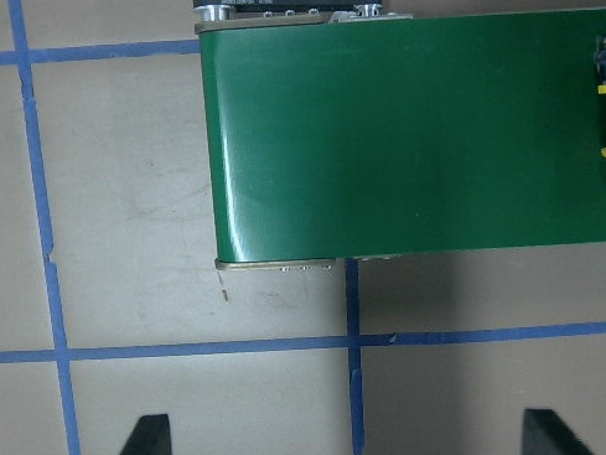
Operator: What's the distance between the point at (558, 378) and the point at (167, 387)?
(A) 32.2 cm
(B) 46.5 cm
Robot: A
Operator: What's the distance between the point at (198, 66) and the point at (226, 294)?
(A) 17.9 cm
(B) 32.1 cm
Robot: A
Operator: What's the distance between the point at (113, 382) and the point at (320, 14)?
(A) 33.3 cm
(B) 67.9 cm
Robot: A
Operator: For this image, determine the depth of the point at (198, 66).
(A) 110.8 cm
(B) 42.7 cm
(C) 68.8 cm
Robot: B
